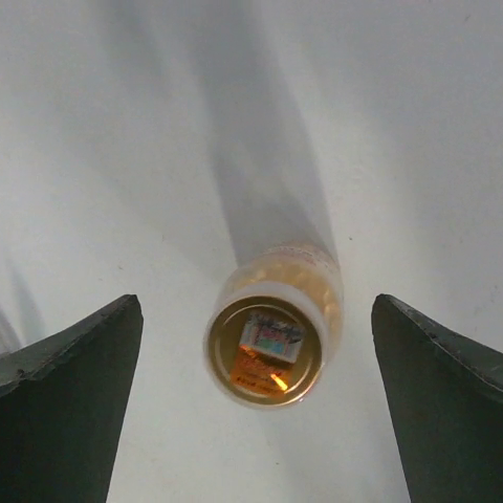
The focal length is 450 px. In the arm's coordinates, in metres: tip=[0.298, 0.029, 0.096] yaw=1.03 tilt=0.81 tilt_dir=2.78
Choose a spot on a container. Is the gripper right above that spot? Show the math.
Container: at (275, 325)
Where the gripper would land: (256, 305)
Error right in the picture ≈ 0.007 m
Error up in the picture ≈ -0.004 m
Picture right, in the arm's axes = (cos(yaw), sin(yaw)) = (cos(1.03), sin(1.03)) = (0.515, 0.857)
Picture up, in the arm's axes = (-sin(yaw), cos(yaw)) = (-0.857, 0.515)
Move = error right × picture right + error up × picture up = 0.007 × (0.515, 0.857) + (-0.004) × (-0.857, 0.515) = (0.007, 0.004) m
Goal = tip + move = (0.298, 0.029) + (0.007, 0.004) = (0.305, 0.033) m
Distance to move = √(0.007² + 0.004²) = 0.008 m
Lined up (within 0.02 m)? 0.008 < 0.02, so yes
